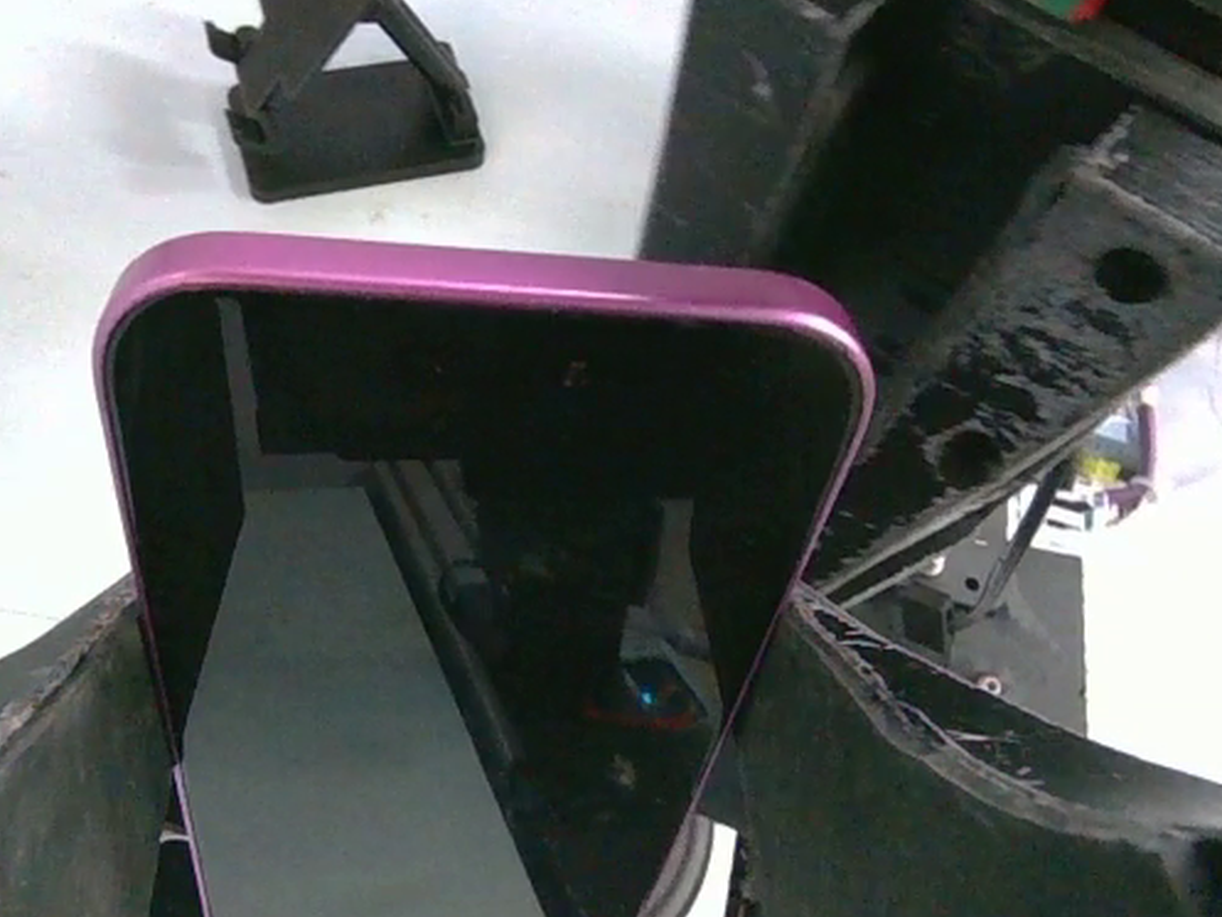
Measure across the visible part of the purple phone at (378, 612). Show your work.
Physical size: about 6.7 cm
Edge pixels: (145, 595), (763, 640)
Apparent size = sqrt((763 - 145)^2 + (640 - 595)^2) = 620 px
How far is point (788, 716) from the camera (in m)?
0.113
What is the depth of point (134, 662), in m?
0.111
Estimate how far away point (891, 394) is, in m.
0.140
